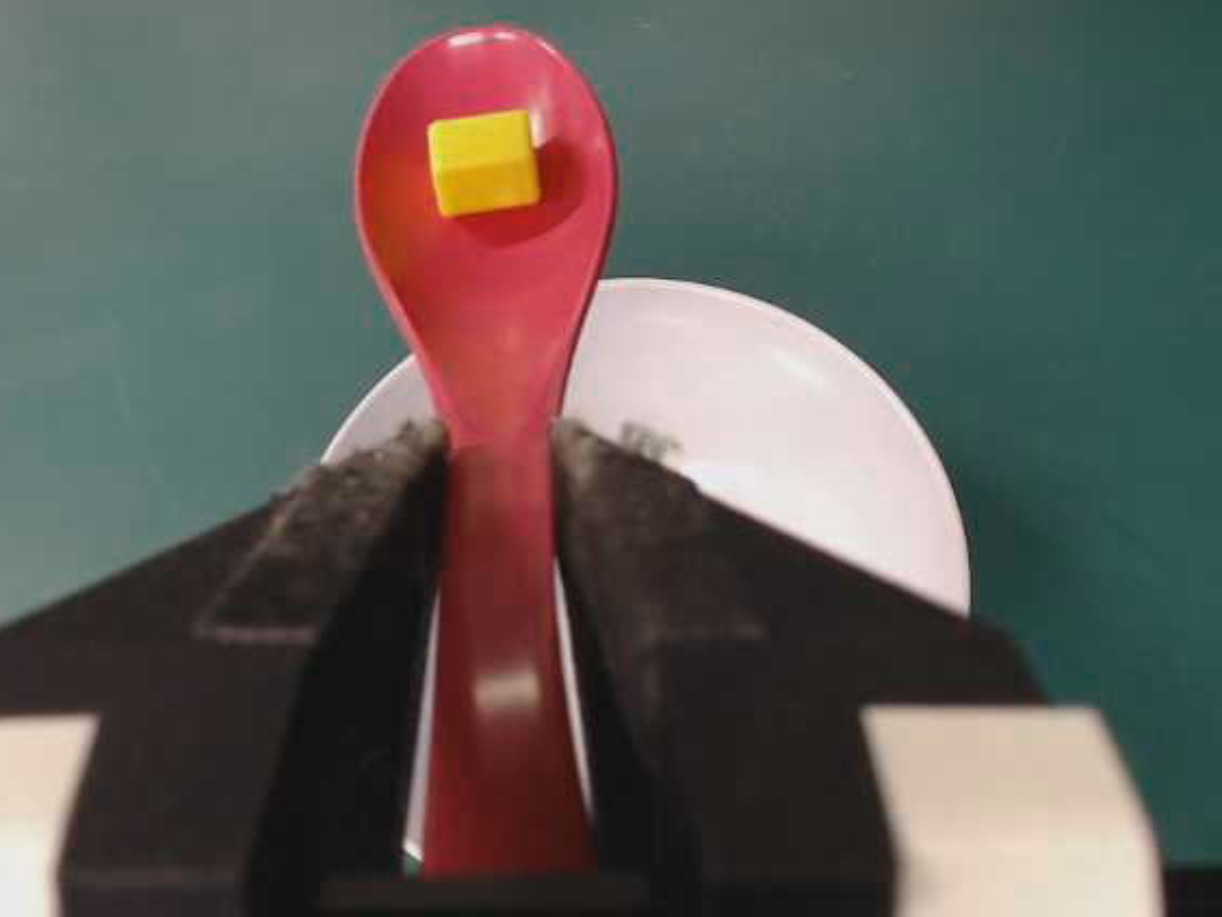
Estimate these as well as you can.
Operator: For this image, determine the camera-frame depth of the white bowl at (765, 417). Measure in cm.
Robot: The camera is 34.9 centimeters from the white bowl at (765, 417).
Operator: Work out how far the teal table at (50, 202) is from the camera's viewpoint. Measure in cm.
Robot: Around 48.1 centimeters.
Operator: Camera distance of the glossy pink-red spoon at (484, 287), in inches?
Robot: Close to 7.0 inches.
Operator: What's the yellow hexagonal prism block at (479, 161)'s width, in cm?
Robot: It measures about 1.3 centimeters.
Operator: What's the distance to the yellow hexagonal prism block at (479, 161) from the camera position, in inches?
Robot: 7.0 inches or so.
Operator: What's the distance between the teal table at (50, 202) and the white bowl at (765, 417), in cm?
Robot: roughly 26.8 centimeters
